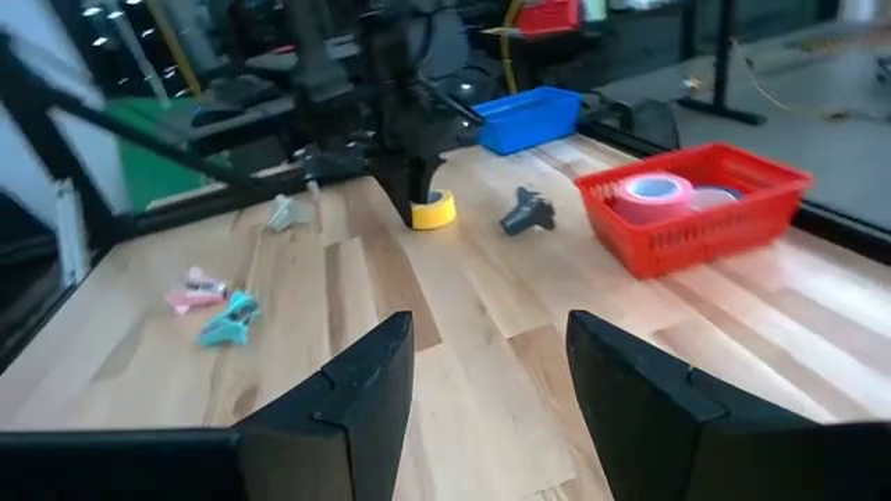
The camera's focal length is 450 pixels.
Should the jaws be shifted right to match up with the pink tape roll seen at x=655, y=194? Return a boolean. True
Is the yellow tape roll seen at x=435, y=215 less than 300 mm from the gripper's fingertips? Return a boolean. False
if the hand moves 200 mm straight ahead, does it still fall short of the pink tape roll seen at x=655, y=194
Return a boolean. True
